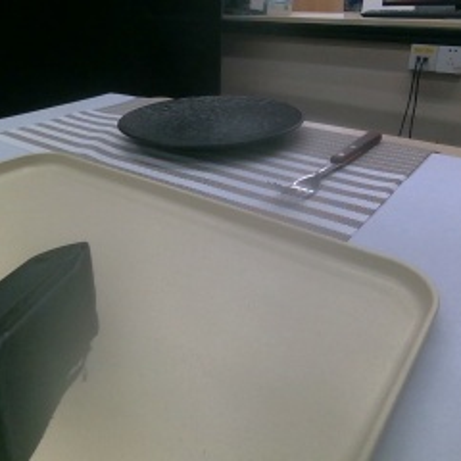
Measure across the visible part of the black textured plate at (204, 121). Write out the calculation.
Physical size ≈ 20.1 cm
Edge pixels: (118, 122), (300, 122)
Apparent size = 300 − 118 = 182 px
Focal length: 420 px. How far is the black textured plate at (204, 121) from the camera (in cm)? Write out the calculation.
Distance from the camera = focal length × physical size / apparent size = 420 × 20.1 / 182 = 46.4 cm
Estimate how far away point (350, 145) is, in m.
0.42
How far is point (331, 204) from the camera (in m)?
0.33
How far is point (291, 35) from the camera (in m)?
1.53
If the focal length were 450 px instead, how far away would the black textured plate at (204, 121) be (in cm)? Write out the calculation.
Distance from the camera = focal length × physical size / apparent size = 450 × 20.1 / 182 = 49.7 cm
